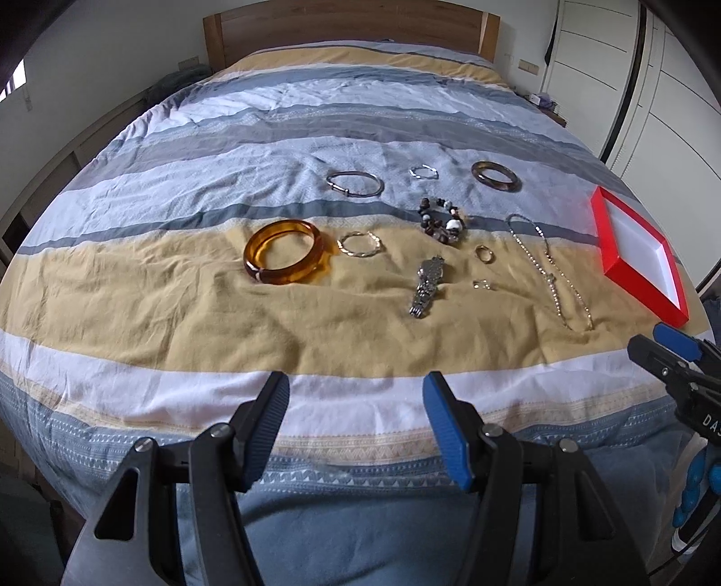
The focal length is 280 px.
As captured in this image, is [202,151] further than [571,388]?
Yes

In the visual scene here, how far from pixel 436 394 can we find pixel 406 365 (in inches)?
3.74

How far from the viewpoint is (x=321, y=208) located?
28.6 cm

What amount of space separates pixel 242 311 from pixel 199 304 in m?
0.04

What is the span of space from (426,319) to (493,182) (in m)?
0.26

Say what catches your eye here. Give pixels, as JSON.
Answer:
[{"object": "silver ring", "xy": [481, 284]}, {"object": "dark beaded bracelet", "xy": [438, 225]}, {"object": "gold ring", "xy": [484, 254]}, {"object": "brown tortoiseshell bangle", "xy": [495, 176]}, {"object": "thin gold twisted hoop", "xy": [359, 244]}, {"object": "small silver bracelet", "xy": [423, 171]}]

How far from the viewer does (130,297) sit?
220mm

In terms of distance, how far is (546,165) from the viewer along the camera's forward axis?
398mm

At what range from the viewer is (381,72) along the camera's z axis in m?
0.80

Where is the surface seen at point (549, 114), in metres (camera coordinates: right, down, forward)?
(1.266, -1.246, 1.160)

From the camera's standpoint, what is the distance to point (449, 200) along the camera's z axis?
31.1 centimetres

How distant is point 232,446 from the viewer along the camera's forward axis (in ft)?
0.22

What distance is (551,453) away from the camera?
0.205ft

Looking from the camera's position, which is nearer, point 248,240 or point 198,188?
point 248,240

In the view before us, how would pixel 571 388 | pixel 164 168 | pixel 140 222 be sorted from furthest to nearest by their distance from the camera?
1. pixel 164 168
2. pixel 140 222
3. pixel 571 388

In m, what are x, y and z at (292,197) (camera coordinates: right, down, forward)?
(-0.074, -0.123, 0.298)

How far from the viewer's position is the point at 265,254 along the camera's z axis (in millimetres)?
250

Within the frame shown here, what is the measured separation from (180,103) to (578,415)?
1.41 meters
